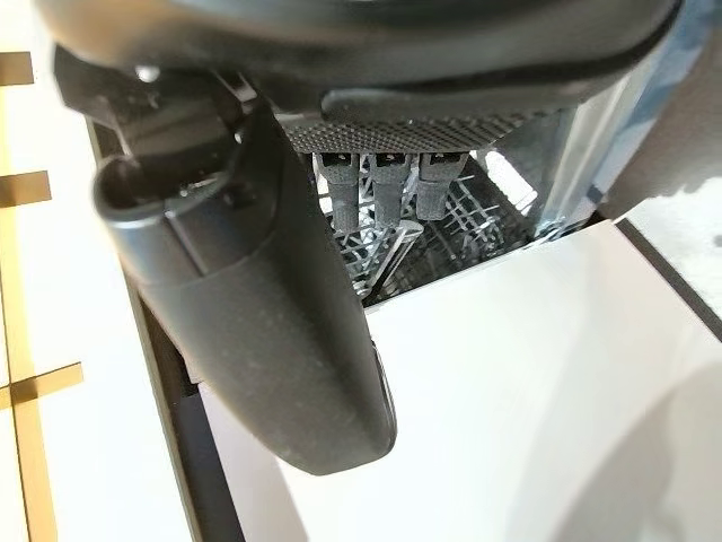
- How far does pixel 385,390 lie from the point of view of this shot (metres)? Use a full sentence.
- In camera coordinates, pixel 385,390 has a depth of 0.09 m.
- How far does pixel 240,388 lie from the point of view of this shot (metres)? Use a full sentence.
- In camera coordinates, pixel 240,388 has a depth of 0.07 m.
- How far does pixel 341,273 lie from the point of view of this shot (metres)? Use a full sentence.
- In camera coordinates, pixel 341,273 has a depth of 0.07 m.
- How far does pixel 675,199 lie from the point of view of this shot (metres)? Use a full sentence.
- In camera coordinates, pixel 675,199 has a depth of 0.68 m.
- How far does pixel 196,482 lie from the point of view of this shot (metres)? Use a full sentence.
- In camera coordinates, pixel 196,482 has a depth of 0.26 m.
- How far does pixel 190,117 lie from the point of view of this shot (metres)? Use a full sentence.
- In camera coordinates, pixel 190,117 has a depth of 0.05 m.
